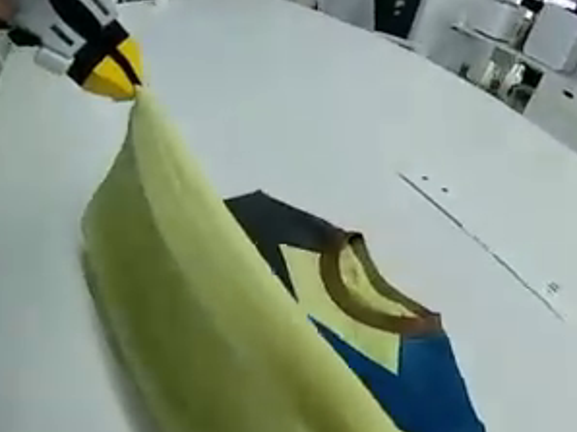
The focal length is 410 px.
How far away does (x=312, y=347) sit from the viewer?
0.467 feet

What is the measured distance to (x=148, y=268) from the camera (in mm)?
231

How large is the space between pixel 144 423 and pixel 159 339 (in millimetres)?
80

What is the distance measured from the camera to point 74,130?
21.91 inches

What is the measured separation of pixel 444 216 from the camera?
0.49 metres

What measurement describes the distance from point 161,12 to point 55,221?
1151mm

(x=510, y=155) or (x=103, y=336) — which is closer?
(x=103, y=336)

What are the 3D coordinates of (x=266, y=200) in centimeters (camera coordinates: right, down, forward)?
(-2.5, -1.7, 45.3)

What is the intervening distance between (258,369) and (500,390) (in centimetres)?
25.0

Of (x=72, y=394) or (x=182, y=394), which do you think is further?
(x=72, y=394)

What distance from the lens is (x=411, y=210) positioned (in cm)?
48.8

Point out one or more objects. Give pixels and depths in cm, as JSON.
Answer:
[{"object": "brown collar", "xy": [361, 305], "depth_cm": 34.7}, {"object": "thin line marking", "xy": [440, 206], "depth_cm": 50.5}]

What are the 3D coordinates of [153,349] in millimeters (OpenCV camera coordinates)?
(-83, 73, 224)

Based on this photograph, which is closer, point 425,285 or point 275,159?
point 425,285

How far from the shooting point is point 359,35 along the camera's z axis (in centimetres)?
128.7

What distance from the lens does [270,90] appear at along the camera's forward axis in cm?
73.2

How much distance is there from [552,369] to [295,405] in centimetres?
31.4

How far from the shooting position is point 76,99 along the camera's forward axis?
0.65m
